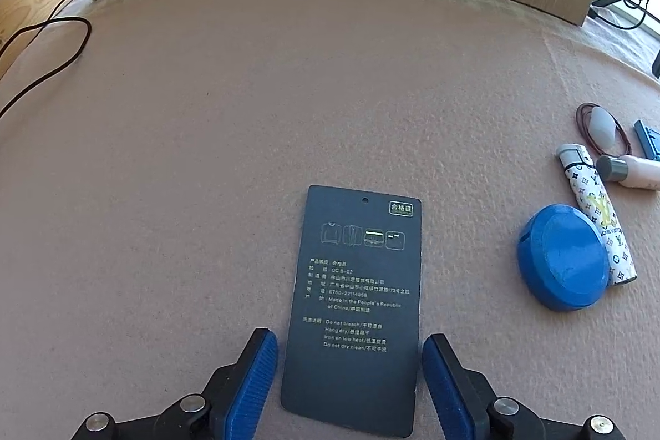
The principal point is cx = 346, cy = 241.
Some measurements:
### What is the camera-relative position of the dark card, in centimeters, with the axes x right, y down, z forward?
[0.1, 3.5, 12.4]

### Please state where the blue lid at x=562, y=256 is relative to the camera as three numbers (x, y, z) in centimeters, using axes x right, y down, z forward.
[9.2, 0.4, 12.7]

### x, y, z in centimeters of the white tube relative to the camera (x right, y down, z forward)?
[12.6, -2.4, 14.3]

